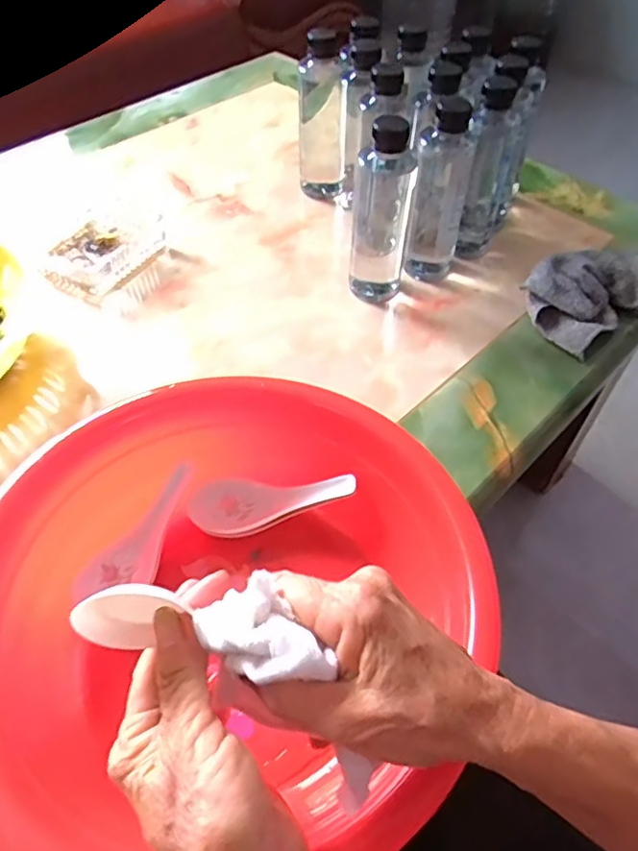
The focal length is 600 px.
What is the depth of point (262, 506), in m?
0.429
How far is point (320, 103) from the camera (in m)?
0.667
